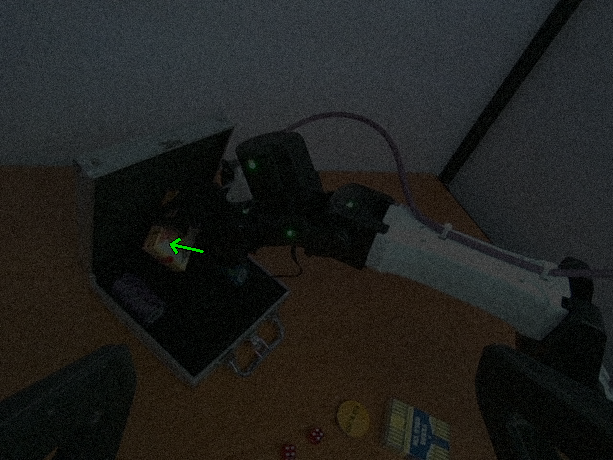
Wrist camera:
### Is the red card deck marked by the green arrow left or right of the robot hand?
Left.

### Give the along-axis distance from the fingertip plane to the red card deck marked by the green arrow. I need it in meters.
0.352 m.

